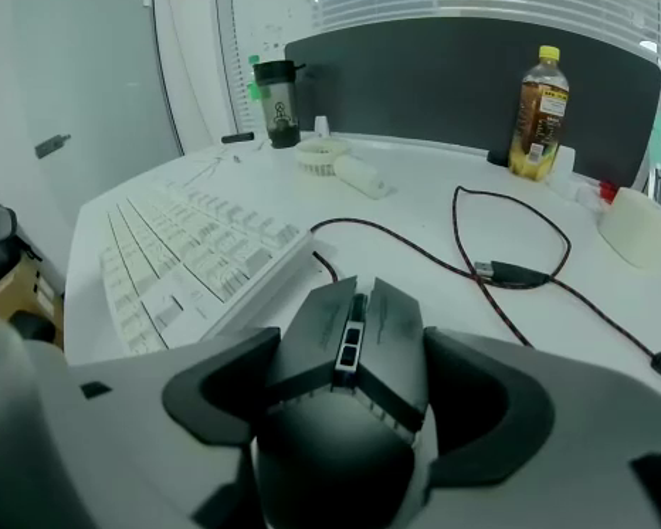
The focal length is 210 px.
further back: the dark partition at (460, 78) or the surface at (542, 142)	dark partition at (460, 78)
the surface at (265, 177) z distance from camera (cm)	31.4
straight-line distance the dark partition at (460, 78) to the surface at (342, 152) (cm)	26.0
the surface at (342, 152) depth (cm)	27.9
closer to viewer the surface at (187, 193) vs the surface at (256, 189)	surface at (187, 193)
